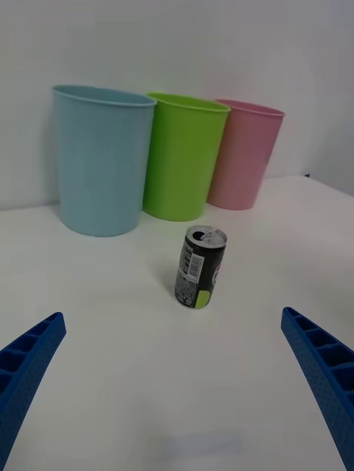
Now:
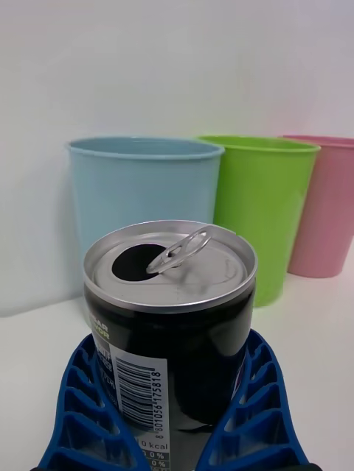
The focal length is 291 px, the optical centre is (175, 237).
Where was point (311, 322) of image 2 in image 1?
hidden
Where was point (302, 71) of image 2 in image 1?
[238, 45]
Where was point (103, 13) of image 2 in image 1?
out of view
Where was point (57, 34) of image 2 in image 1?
out of view
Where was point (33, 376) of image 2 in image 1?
[23, 240]
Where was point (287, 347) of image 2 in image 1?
hidden
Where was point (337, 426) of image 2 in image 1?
hidden
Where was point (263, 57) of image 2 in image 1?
[205, 31]
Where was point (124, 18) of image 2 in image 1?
out of view
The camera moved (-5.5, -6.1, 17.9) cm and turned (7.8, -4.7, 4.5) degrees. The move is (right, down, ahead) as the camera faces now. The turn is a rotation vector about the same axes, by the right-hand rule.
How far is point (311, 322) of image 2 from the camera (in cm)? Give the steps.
In image 1: hidden, so can't triangulate
Depth: about 40.7 cm
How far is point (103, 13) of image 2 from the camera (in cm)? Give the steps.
In image 1: out of view, so can't triangulate
Depth: about 31.3 cm
